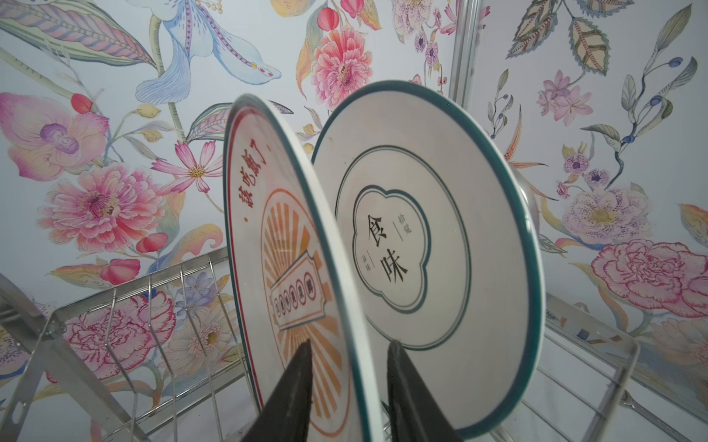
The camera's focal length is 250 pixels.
tool tip to the orange sunburst plate at pixel (x=268, y=229) (millimeters): 83
gripper-frame in-plane gripper move to the dark-rimmed plate at pixel (x=441, y=249) (millimeters; positive means left and down): [-52, -9]
axial distance tip to the dark-rimmed plate at pixel (x=441, y=249) (millimeters): 55
